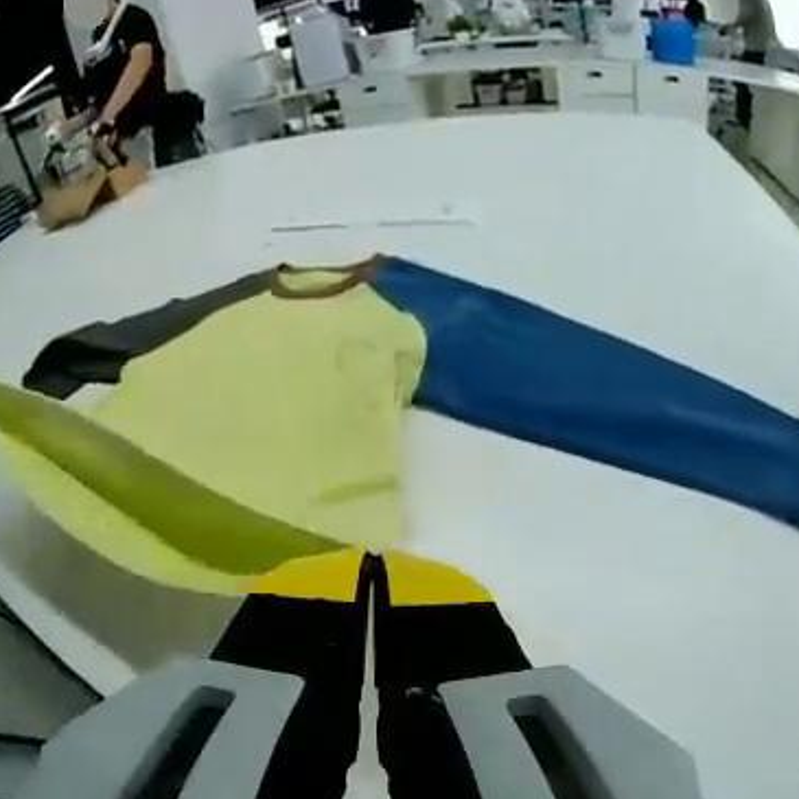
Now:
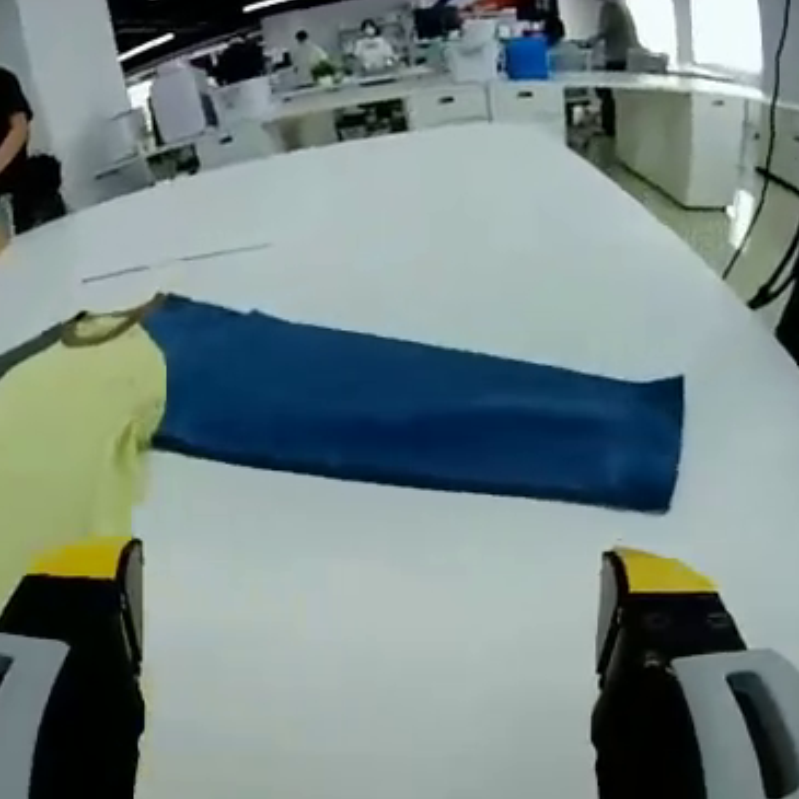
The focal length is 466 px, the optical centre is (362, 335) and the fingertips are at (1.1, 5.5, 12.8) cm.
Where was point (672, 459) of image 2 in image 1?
out of view
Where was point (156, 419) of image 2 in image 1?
[414, 379]
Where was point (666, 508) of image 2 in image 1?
out of view
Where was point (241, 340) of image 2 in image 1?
[487, 314]
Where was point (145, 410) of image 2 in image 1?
[400, 370]
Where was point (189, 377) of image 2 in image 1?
[444, 343]
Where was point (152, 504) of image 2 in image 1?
[416, 461]
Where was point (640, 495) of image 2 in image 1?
[792, 514]
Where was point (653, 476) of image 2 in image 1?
out of view
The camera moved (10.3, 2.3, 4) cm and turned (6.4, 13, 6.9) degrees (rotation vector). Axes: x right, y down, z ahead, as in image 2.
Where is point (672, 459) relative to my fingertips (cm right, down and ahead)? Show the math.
Match in image 1: out of view, so can't triangulate
Depth: about 18.7 cm
Right of the camera: about 15.3 cm
Down from the camera: about 6.1 cm
Offset = (right, down, depth) - fingertips = (15.3, 6.1, 18.7) - (1.1, 5.5, 12.8) = (14.2, 0.6, 5.9) cm
Between the fingers? no
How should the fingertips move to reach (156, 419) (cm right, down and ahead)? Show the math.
Match in image 1: (414, 379)
Lens distortion: too large to triangulate
Depth: about 28.3 cm
Right of the camera: about -13.6 cm
Down from the camera: about 5.5 cm
Offset = (right, down, depth) - fingertips = (-13.6, 5.5, 28.3) - (1.1, 5.5, 12.8) = (-14.7, 0.0, 15.5) cm
Between the fingers? no
